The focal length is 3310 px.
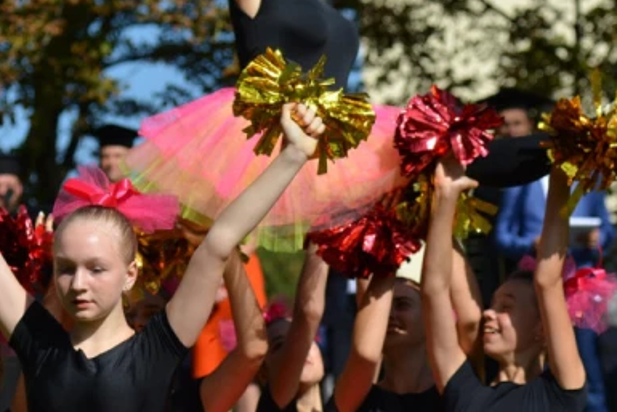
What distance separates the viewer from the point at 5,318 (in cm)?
770

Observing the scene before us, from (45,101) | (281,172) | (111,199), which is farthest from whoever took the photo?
(45,101)

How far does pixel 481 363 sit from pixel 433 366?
1.08 m

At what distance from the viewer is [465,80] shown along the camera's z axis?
2191cm

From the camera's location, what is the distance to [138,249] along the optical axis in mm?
9475

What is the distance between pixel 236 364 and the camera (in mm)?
8934

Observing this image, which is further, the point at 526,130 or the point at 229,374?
the point at 526,130

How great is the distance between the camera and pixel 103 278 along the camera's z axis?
7.58m

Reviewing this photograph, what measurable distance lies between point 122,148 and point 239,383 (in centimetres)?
634

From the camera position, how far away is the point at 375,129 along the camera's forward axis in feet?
31.0

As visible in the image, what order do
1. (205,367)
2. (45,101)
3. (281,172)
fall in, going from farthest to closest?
1. (45,101)
2. (205,367)
3. (281,172)

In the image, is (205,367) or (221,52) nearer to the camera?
(205,367)

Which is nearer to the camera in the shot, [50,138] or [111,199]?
[111,199]

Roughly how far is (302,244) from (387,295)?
0.30 metres

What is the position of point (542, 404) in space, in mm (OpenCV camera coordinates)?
(653, 554, 9248)

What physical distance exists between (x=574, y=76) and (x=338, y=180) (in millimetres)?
11869

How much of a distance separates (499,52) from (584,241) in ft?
27.1

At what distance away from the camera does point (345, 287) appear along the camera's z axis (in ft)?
47.4

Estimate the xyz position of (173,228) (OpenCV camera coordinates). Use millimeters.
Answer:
(-379, 63, 9345)

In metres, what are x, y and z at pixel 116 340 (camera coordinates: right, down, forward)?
(-0.45, 0.31, 7.74)

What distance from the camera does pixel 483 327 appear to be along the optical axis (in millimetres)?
9744

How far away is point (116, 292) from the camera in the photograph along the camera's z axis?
7.66 meters

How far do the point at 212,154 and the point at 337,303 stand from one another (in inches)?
211
